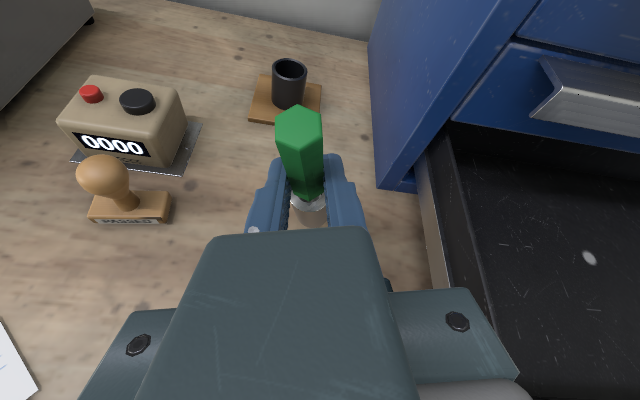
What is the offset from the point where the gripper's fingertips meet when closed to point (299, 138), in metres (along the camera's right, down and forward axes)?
(0.000, -0.004, -0.063)

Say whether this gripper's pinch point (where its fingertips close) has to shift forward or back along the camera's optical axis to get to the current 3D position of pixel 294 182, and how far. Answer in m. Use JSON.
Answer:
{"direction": "back", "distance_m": 0.022}

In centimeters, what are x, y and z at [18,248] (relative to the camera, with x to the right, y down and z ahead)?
(-25.5, 4.1, 22.6)

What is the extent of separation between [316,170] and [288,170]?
1.4 centimetres

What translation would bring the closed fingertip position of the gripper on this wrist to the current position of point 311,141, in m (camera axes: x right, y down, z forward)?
(0.005, -0.003, -0.063)

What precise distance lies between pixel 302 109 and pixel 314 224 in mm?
122

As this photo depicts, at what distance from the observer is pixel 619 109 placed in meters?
0.17

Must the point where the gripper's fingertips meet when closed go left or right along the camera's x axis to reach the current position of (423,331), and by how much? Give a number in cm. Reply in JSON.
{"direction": "right", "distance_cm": 2.9}

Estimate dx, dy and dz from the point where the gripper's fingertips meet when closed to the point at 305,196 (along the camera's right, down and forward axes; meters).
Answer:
(-0.001, 0.018, -0.007)

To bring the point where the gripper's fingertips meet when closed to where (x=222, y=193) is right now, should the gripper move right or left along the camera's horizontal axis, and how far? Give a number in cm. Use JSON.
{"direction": "left", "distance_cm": 9.5}

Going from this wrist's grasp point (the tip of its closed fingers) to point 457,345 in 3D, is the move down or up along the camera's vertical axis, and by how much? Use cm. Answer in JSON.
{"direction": "down", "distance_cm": 4.9}

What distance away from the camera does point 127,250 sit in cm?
24.0

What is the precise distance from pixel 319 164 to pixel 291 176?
0.02 meters

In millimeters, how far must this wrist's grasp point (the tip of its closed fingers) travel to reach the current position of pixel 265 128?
195

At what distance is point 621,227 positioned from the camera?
0.31 meters

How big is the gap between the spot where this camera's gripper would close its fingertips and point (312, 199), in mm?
20

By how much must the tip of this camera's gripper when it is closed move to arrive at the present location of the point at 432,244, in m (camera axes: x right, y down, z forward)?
(0.109, 0.060, 0.072)

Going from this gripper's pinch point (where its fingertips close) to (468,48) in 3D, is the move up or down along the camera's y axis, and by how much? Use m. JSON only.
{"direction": "up", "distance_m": 0.078}

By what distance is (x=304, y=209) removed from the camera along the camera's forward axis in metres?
0.18

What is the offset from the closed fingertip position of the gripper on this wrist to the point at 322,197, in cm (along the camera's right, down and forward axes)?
(1.0, 1.9, 1.1)
